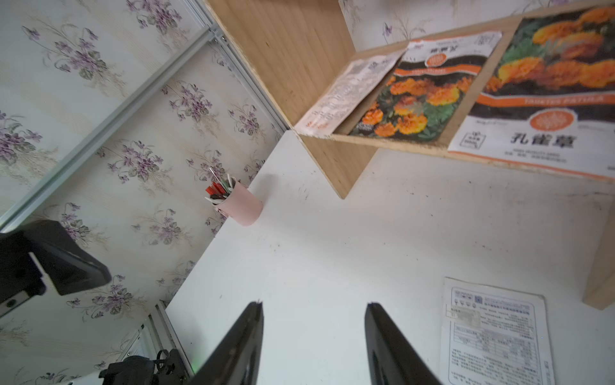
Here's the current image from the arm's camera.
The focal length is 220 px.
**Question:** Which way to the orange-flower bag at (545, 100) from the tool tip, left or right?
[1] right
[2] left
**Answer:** [1] right

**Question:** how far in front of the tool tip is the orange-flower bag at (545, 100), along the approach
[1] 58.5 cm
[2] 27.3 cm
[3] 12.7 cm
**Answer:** [3] 12.7 cm

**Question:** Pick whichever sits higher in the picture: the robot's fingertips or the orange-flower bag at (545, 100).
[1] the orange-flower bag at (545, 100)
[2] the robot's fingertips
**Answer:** [1] the orange-flower bag at (545, 100)

